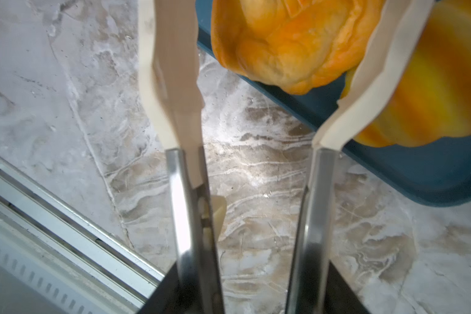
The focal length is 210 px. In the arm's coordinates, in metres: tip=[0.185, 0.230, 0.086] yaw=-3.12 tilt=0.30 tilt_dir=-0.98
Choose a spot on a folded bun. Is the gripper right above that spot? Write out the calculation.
Folded bun: pixel (297, 19)
Where the gripper would land: (269, 179)
Offset right in the image ~ 0.015 m
Offset up in the image ~ 0.096 m
Image right, in the arm's axes = (cos(yaw), sin(yaw)) = (cos(-3.12), sin(-3.12)) = (-1.000, -0.022)
Image up, in the arm's axes = (-sin(yaw), cos(yaw)) = (0.022, -1.000)
Move = offset right * image right + offset up * image up = 0.015 * (-1.000, -0.022) + 0.096 * (0.022, -1.000) = (-0.013, -0.096) m
Goal = tip + move = (0.185, 0.230) + (-0.013, -0.096) = (0.172, 0.134) m
Distance to move = sqrt((-0.013)**2 + (-0.096)**2) = 0.097 m
Lined up (within 0.02 m)? 0.097 >= 0.02, so no
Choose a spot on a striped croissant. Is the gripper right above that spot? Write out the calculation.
Striped croissant: pixel (457, 70)
Where the gripper would land: (269, 179)
Offset right in the image ~ 0.080 m
Offset up in the image ~ 0.076 m
Image right, in the arm's axes = (cos(yaw), sin(yaw)) = (cos(-3.12), sin(-3.12)) = (-1.000, -0.022)
Image up, in the arm's axes = (-sin(yaw), cos(yaw)) = (0.022, -1.000)
Move = offset right * image right + offset up * image up = 0.080 * (-1.000, -0.022) + 0.076 * (0.022, -1.000) = (-0.078, -0.078) m
Goal = tip + move = (0.185, 0.230) + (-0.078, -0.078) = (0.107, 0.152) m
Distance to move = sqrt((-0.078)**2 + (-0.078)**2) = 0.110 m
Lined up (within 0.02 m)? 0.110 >= 0.02, so no
